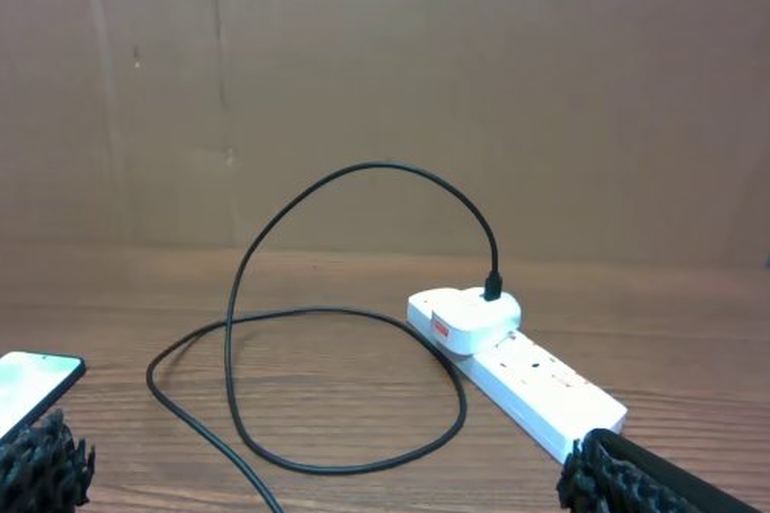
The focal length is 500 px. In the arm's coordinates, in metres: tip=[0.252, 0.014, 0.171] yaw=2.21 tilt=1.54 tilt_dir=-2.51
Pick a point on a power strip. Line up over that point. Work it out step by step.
Power strip: at (560, 407)
Going straight down, the gripper lands: below the image
Gap right in the image ≈ 0.151 m
Gap up in the image ≈ 0.191 m
Image right, in the arm's axes = (cos(yaw), sin(yaw)) = (cos(2.21), sin(2.21)) = (-0.597, 0.803)
Image up, in the arm's axes = (-sin(yaw), cos(yaw)) = (-0.803, -0.597)
Move = gap right · image right + gap up · image up = 0.151 · (-0.597, 0.803) + 0.191 · (-0.803, -0.597) = (-0.244, 0.007) m
Goal = tip + move = (0.252, 0.014) + (-0.244, 0.007) = (0.008, 0.021) m
Distance to move = √((-0.244)² + 0.007²) = 0.244 m
Lined up before moving (within 0.02 m)? 0.244 ≥ 0.02, so no
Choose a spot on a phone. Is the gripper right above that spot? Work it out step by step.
Phone: at (9, 393)
Going straight down, the gripper lands: below the image
Gap right in the image ≈ -0.246 m
Gap up in the image ≈ 0.222 m
Image right, in the arm's axes = (cos(yaw), sin(yaw)) = (cos(2.21), sin(2.21)) = (-0.597, 0.803)
Image up, in the arm's axes = (-sin(yaw), cos(yaw)) = (-0.803, -0.597)
Move = gap right · image right + gap up · image up = -0.246 · (-0.597, 0.803) + 0.222 · (-0.803, -0.597) = (-0.031, -0.330) m
Goal = tip + move = (0.252, 0.014) + (-0.031, -0.330) = (0.221, -0.316) m
Distance to move = √((-0.031)² + (-0.330)²) = 0.331 m
Lined up (within 0.02 m)? 0.331 ≥ 0.02, so no
